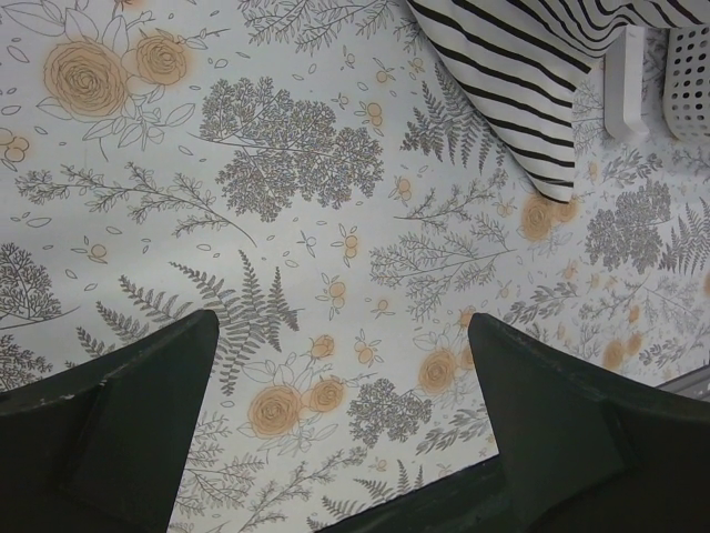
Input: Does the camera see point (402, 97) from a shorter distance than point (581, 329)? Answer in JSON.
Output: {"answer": true}
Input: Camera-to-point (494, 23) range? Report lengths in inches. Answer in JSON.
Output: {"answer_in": 13.3}
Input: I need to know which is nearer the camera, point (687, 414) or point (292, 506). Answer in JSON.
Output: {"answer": "point (687, 414)"}
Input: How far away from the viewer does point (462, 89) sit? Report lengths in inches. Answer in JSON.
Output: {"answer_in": 13.5}
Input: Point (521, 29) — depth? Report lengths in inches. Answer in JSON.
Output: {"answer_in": 13.9}
